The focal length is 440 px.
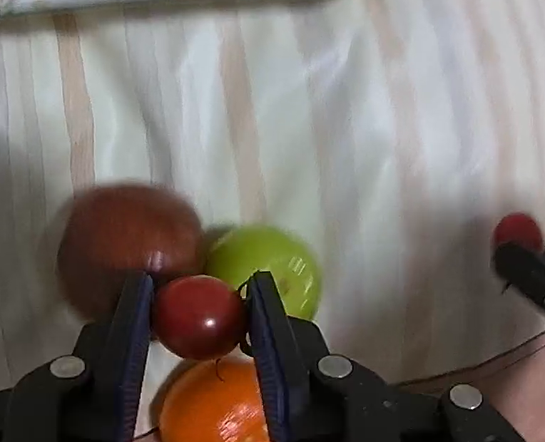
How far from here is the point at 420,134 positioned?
25.9 centimetres

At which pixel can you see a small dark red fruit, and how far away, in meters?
(197, 316), 0.110 meters

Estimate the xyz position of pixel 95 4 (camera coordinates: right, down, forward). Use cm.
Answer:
(-8.2, -10.2, 18.1)

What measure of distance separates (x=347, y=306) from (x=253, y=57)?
0.487 ft

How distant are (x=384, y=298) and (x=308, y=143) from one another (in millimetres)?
102

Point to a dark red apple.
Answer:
(131, 248)

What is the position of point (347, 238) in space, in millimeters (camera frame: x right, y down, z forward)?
(43, 10, 251)

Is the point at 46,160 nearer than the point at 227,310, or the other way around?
the point at 227,310

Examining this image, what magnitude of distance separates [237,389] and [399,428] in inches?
5.05

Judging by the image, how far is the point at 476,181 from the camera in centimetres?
27.5

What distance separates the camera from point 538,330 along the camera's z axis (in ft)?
1.04

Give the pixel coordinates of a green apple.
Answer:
(268, 265)

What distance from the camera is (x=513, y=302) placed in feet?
0.96

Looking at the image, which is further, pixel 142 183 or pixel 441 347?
pixel 441 347

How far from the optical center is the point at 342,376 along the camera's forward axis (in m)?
0.08

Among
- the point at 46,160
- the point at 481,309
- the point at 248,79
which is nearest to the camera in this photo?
the point at 46,160

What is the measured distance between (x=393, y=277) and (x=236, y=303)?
0.17m

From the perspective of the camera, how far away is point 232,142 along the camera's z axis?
0.23 metres

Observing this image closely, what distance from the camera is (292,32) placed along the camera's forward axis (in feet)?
0.76

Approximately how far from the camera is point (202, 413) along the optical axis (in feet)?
0.61
